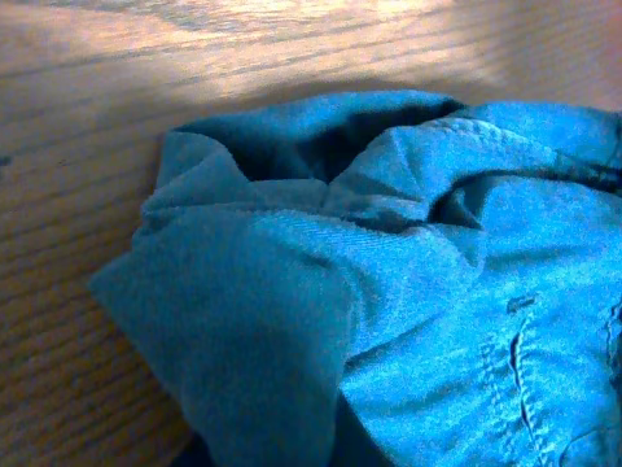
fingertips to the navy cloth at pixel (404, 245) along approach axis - 2 centimetres.
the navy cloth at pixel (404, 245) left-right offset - 3 centimetres to the right.
